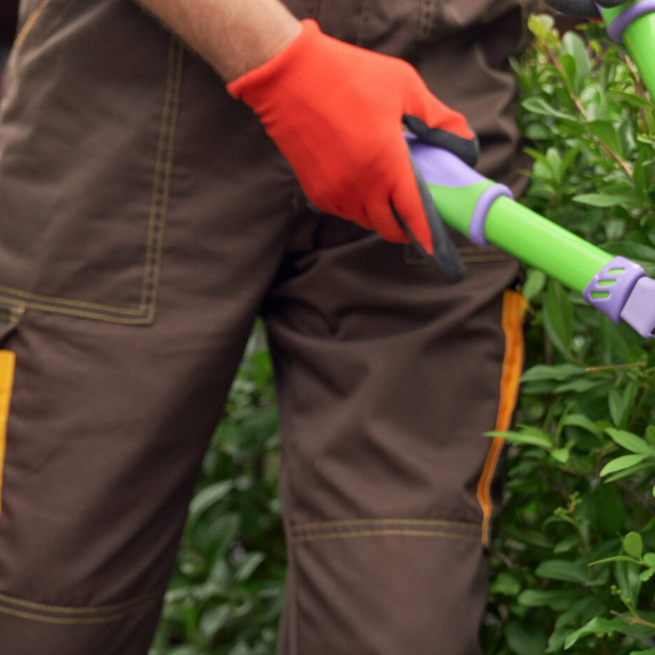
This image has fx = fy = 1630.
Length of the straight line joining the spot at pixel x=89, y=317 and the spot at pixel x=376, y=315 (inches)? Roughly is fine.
8
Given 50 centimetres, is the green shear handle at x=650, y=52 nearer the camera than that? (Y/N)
N
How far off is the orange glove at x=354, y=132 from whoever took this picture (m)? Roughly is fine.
1.07
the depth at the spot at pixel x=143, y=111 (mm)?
1173
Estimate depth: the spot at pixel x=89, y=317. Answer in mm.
1143
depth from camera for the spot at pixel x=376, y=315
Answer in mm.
1195
